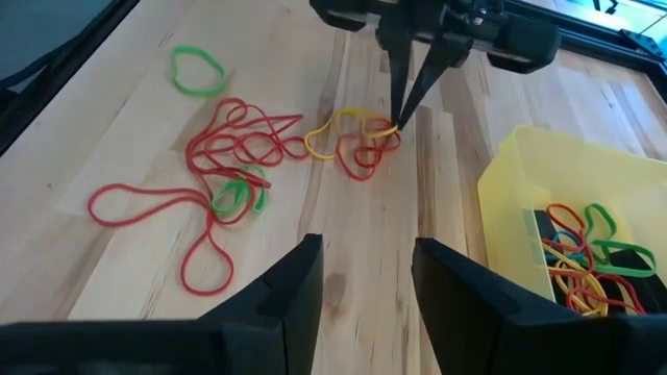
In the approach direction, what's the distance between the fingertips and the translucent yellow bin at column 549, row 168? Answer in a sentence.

The along-axis distance from the fingertips to the translucent yellow bin works out to 20.9 centimetres.

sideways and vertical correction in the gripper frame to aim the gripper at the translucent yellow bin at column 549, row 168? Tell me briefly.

Move the gripper 18.7 centimetres right and 3.8 centimetres down.

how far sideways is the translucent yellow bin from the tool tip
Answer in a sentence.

With respect to the gripper tips, the lateral displacement of the translucent yellow bin is 18.7 centimetres right.

